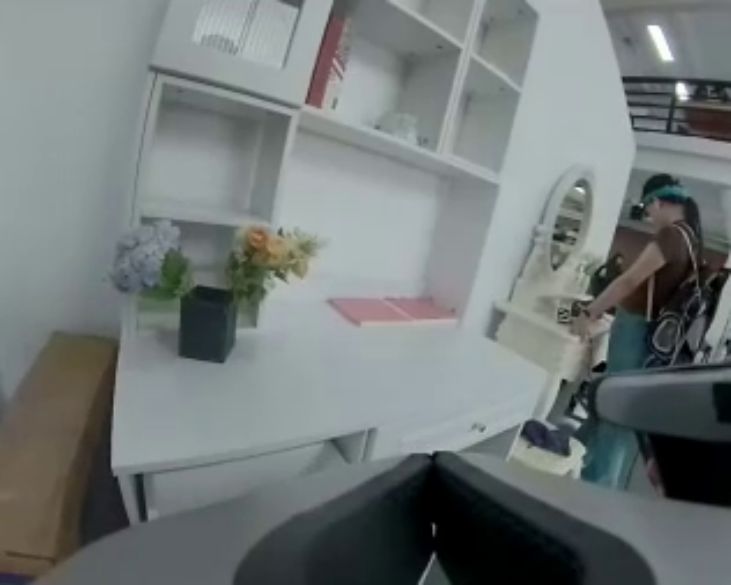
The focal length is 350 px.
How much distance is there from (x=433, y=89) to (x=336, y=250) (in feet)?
1.870

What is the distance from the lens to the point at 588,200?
1.795 m

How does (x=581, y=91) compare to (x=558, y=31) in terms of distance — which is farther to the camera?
(x=581, y=91)

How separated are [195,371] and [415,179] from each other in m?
0.905

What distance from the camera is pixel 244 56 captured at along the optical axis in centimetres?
59.3

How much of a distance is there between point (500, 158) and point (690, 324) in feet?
3.231

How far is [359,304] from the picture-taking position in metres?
1.140

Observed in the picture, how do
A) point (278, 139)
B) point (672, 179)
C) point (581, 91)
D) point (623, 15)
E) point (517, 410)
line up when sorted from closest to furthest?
point (278, 139) < point (517, 410) < point (672, 179) < point (581, 91) < point (623, 15)

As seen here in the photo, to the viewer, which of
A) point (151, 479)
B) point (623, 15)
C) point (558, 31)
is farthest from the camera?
point (623, 15)

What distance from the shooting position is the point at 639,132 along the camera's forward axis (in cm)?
326.1

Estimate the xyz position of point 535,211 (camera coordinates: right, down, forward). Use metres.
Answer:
(0.855, -0.421, 1.612)

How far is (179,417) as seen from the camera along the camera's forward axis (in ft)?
1.598

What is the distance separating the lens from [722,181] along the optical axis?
2535 millimetres

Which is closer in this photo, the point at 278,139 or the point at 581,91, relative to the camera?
the point at 278,139

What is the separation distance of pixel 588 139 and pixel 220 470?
226.5cm

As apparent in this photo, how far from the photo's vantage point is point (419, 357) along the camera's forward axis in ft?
2.853

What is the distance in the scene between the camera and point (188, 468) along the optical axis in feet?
1.747

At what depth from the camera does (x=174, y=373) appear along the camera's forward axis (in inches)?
23.23

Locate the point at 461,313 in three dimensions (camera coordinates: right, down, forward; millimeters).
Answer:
(338, 74, 1201)

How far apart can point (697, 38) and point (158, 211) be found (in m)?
5.015

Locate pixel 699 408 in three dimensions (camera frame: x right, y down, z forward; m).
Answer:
(0.130, 0.047, 0.096)

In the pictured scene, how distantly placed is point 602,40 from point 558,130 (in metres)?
0.771

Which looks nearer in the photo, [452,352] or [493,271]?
[452,352]
